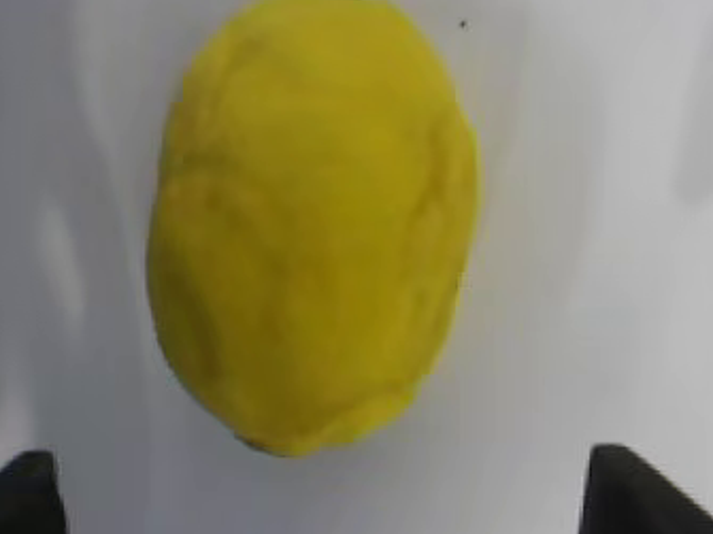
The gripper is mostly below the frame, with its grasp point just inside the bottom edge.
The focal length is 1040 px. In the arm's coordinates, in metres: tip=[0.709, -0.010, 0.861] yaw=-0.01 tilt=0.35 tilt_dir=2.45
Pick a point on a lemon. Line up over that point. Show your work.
Lemon: pixel (313, 222)
Spot straight below the gripper: (373, 426)
Error right in the picture ≈ -0.006 m
Error up in the picture ≈ 0.031 m
Picture right, in the arm's axes = (cos(yaw), sin(yaw)) = (cos(-0.01), sin(-0.01)) = (1.000, -0.010)
Picture up, in the arm's axes = (-sin(yaw), cos(yaw)) = (0.010, 1.000)
Move = error right * picture right + error up * picture up = -0.006 * (1.000, -0.010) + 0.031 * (0.010, 1.000) = (-0.006, 0.031) m
Goal = tip + move = (0.709, -0.010) + (-0.006, 0.031) = (0.703, 0.021) m
Length of the move = sqrt((-0.006)^2 + 0.031^2) = 0.032 m
Lined up already (within 0.02 m)? 0.032 >= 0.02, so no
